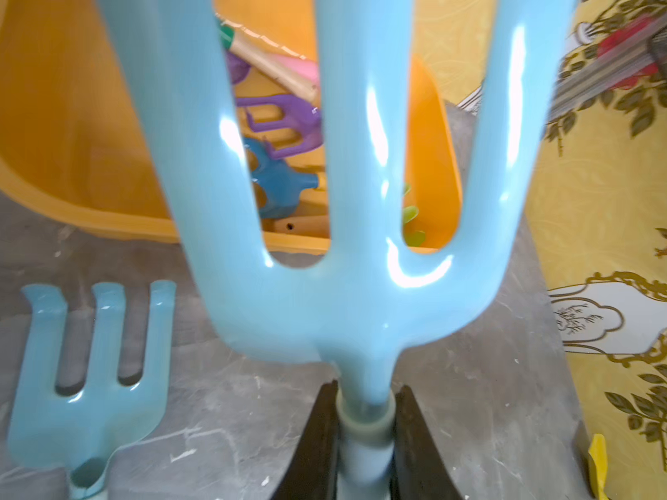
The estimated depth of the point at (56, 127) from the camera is 7.8 in.
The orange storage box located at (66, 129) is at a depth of 8.0 in.
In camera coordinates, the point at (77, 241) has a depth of 7.5 in.
